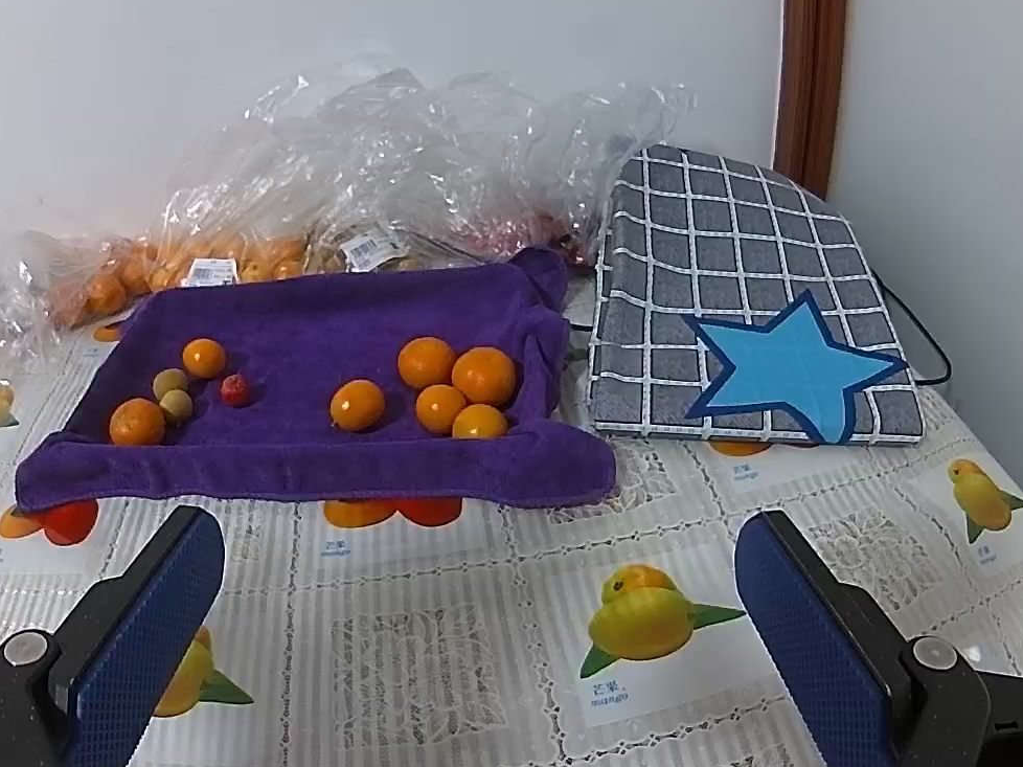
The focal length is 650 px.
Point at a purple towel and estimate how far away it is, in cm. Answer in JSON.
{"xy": [301, 336], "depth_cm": 51.7}
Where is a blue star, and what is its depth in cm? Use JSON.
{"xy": [790, 364], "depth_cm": 41.4}
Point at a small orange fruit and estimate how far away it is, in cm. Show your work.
Pixel: (481, 374)
Edge pixels: (451, 370), (515, 379)
Size in pixels = sqrt((515 - 451)**2 + (379 - 370)**2) = 65 px
True size ~ 4.2 cm
Distance from the camera = focal length * true size / size in pixels = 650 * 4.2 / 65 = 42.0 cm
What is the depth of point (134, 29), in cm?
54.1
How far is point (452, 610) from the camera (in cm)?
30.9
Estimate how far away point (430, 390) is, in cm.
41.3
